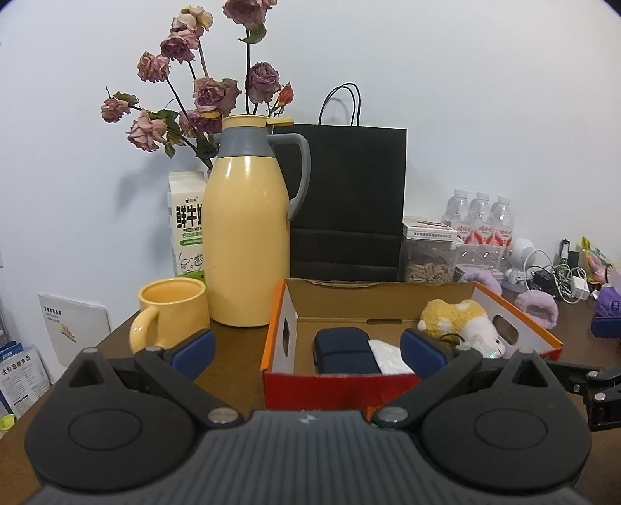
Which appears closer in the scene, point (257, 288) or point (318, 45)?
point (257, 288)

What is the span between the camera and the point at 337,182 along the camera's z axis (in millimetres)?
519

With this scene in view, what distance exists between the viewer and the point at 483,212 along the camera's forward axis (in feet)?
1.937

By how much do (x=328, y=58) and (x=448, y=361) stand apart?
26.32 inches

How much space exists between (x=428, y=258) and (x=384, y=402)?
1.206 feet

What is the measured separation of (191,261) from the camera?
502 millimetres

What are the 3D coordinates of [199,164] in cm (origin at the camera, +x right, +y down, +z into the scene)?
(-25.8, -22.5, 62.4)

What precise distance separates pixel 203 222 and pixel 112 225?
1.572 feet

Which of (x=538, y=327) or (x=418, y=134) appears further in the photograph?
(x=418, y=134)

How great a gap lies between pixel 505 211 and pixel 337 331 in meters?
0.531

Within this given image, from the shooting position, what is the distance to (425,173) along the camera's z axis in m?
0.602

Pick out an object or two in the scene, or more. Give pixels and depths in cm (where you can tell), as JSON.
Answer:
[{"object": "navy pouch", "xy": [344, 349], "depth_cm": 32.2}, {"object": "milk carton", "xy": [186, 225], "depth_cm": 48.3}, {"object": "open cardboard box", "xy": [280, 322]}, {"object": "white crumpled bag", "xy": [388, 356], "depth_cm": 30.4}, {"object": "yellow mug", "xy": [170, 310], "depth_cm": 31.6}, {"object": "yellow thermos jug", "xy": [246, 241], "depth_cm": 39.2}]

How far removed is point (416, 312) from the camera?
1.459 feet

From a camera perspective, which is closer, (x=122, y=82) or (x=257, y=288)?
(x=257, y=288)

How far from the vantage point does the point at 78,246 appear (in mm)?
698

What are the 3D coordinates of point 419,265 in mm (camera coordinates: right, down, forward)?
(213, 10, 530)

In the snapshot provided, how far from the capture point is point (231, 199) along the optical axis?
0.378m

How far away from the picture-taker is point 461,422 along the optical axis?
0.051 m
